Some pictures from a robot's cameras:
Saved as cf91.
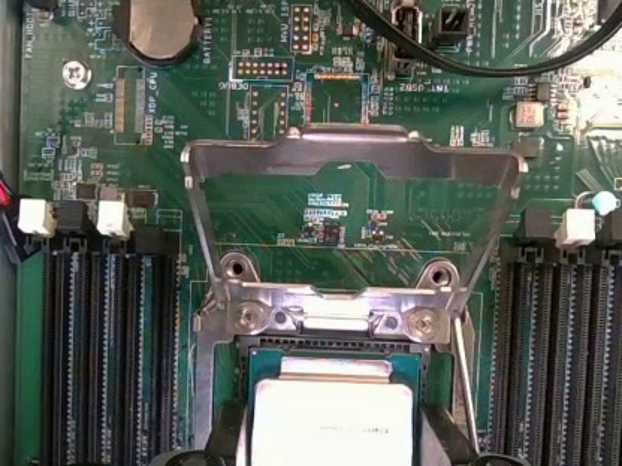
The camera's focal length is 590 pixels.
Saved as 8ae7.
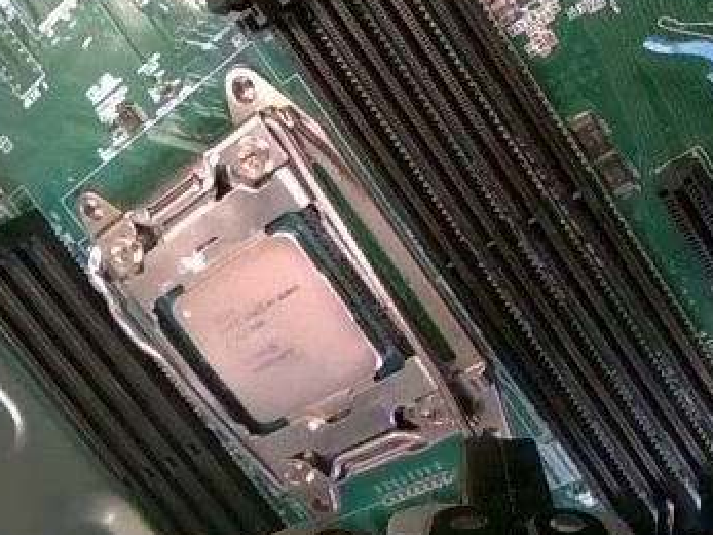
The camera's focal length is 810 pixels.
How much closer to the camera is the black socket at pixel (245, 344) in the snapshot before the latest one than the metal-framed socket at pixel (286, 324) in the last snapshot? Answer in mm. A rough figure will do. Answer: 27 mm
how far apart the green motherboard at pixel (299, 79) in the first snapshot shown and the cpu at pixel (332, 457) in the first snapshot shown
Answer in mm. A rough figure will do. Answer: 103 mm
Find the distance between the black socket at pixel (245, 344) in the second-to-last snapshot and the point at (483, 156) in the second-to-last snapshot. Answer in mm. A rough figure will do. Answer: 85 mm
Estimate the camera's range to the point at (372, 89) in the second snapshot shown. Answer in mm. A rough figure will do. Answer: 157 mm
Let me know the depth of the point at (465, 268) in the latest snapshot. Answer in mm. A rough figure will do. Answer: 165 mm
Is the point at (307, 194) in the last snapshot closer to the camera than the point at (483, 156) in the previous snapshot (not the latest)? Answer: no
